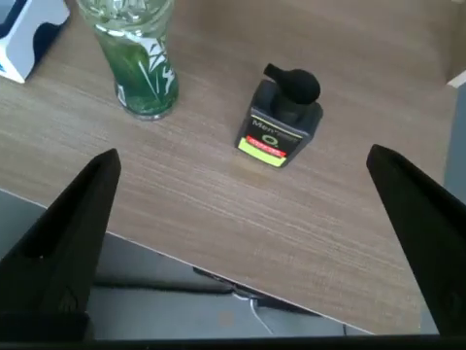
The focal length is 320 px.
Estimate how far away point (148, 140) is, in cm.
37.2
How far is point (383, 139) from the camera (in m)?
0.405
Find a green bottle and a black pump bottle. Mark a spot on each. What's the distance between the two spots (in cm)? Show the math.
Green bottle: pixel (138, 53), depth: about 26.5 cm
Black pump bottle: pixel (282, 116), depth: about 29.8 cm
Offset across the image: about 13.5 cm
Depth offset = 29.8 - 26.5 = 3.3 cm
Total distance = sqrt(offset across the image^2 + depth offset^2) = sqrt(13.5^2 + 3.3^2) = 13.9 cm
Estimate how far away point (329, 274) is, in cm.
35.7
